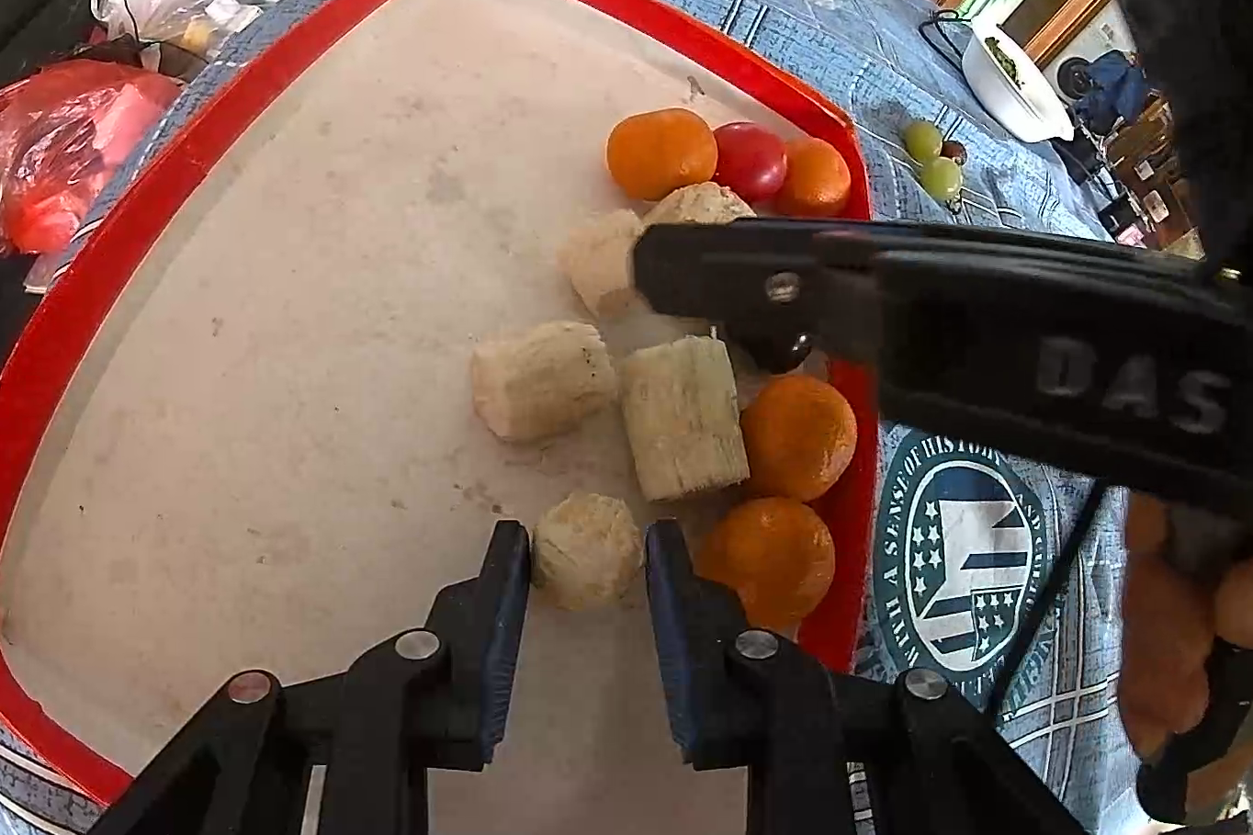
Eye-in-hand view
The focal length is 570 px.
Give me the signed offset of the beige fruit chunk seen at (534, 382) from the camera along each of the axes x right, y down, z forward, in cm.
Answer: (-1.1, -0.2, 12.4)
